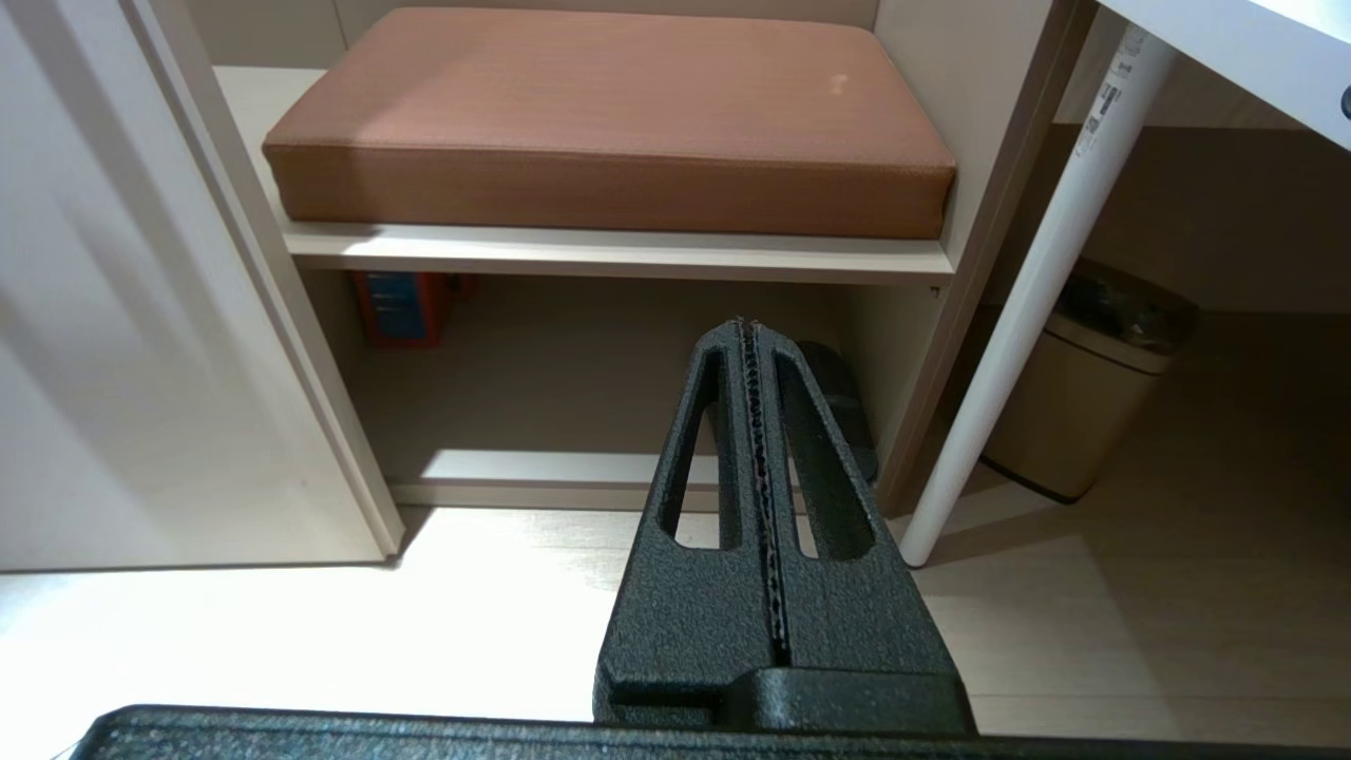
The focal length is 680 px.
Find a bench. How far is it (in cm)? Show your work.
Pixel: (612, 128)
Edges: (286, 111), (935, 131)
Apparent size = sqrt((935 - 286)^2 + (131 - 111)^2) = 649 px
Physical size ≈ 68.3 cm
Depth = focal length * physical size / apparent size = 680 * 68.3 / 649 = 71.6 cm
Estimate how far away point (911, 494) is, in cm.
97.9
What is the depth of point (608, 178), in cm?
68.6
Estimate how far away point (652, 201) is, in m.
0.70
